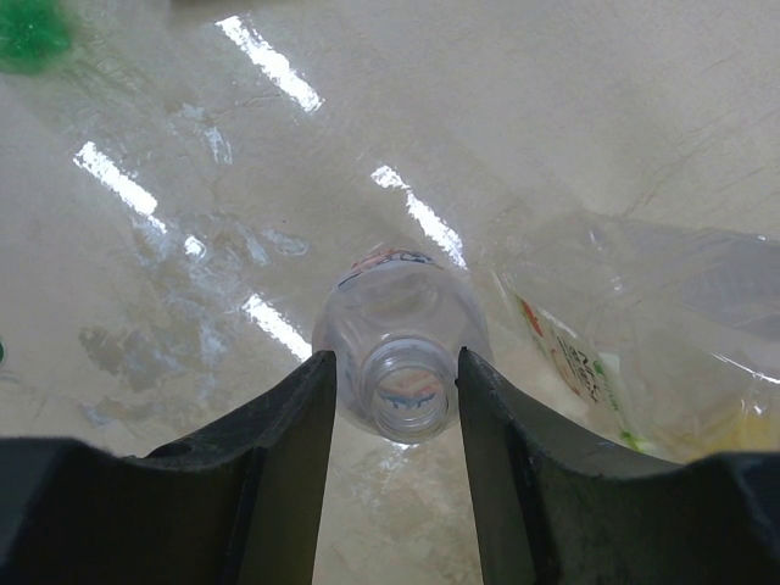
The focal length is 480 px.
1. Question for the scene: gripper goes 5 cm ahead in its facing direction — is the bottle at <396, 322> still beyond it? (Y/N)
N.
